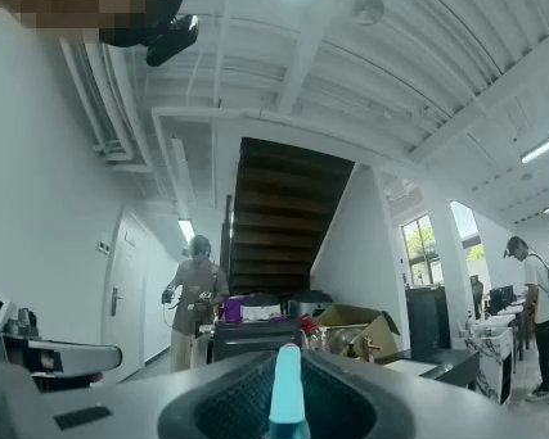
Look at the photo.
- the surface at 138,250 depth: 2.401 m
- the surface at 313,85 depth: 1.476 m
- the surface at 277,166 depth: 2.071 m
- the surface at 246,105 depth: 1.590 m
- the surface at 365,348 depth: 0.893 m
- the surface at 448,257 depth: 1.622 m
